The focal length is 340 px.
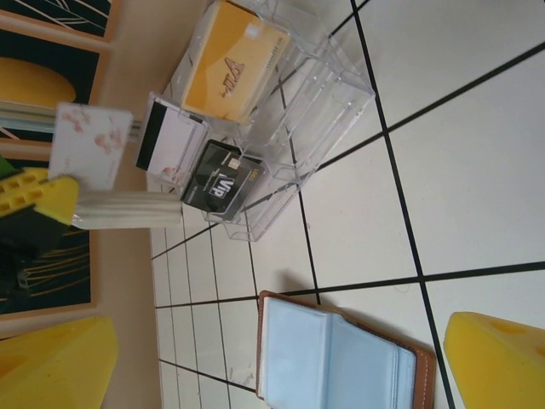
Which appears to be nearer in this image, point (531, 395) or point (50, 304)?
point (531, 395)

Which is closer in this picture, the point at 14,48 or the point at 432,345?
the point at 432,345

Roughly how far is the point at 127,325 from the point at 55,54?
52.9cm

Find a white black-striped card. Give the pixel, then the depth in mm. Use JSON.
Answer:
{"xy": [170, 144], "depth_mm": 324}

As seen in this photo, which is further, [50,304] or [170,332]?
[50,304]

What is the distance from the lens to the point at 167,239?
0.62m

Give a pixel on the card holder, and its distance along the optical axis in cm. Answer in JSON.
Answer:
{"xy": [341, 358], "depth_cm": 24.9}

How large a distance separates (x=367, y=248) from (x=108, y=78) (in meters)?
0.62

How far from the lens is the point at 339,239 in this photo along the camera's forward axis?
265 millimetres

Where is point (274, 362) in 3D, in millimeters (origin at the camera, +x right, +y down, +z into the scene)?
(2, 140, 304)

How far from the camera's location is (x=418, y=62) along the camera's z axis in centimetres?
21.0

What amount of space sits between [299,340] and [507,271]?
166 millimetres

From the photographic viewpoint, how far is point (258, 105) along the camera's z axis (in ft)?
0.92

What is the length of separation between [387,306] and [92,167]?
0.26m

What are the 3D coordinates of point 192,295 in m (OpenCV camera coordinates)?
(-0.122, 0.134, 0.517)

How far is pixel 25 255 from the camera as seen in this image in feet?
0.96

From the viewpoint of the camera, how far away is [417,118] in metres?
0.21

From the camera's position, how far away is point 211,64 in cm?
25.0

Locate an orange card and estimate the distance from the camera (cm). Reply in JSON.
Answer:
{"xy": [231, 73], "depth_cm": 25.7}

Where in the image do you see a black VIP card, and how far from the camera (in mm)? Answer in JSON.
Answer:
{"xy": [223, 183], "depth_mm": 323}

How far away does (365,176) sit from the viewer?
0.800 ft
